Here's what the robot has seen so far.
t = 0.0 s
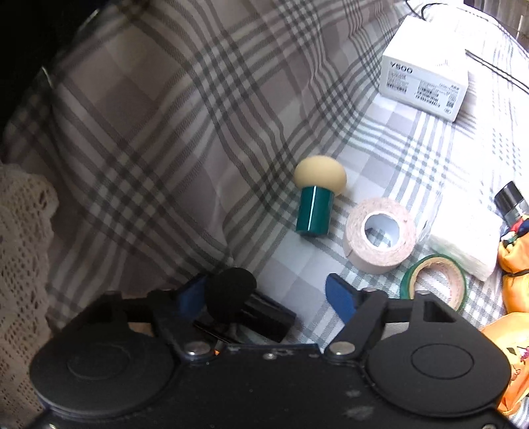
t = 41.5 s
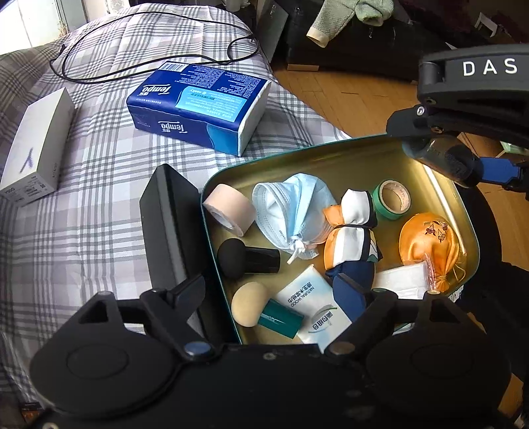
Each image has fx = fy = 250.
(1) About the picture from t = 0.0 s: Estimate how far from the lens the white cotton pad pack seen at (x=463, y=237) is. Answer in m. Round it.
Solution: 0.13 meters
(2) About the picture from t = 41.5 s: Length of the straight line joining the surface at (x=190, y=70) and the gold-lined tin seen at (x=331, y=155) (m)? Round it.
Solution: 0.21 meters
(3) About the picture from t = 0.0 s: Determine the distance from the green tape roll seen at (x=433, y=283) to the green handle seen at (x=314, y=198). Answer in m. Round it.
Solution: 0.11 meters
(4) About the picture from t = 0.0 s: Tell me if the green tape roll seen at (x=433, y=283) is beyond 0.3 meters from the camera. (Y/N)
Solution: N
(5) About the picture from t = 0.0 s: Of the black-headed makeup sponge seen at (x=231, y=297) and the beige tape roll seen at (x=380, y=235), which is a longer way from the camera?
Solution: The beige tape roll
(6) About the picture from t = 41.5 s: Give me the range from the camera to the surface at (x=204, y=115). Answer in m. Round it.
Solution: 0.24 meters
